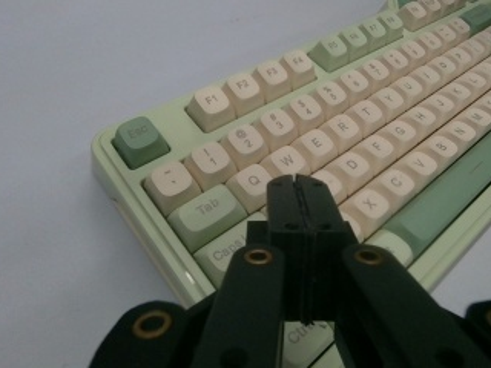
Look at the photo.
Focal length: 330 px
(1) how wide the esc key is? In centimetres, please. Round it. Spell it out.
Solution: two centimetres
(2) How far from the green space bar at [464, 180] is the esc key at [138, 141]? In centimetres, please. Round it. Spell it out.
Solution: fifteen centimetres
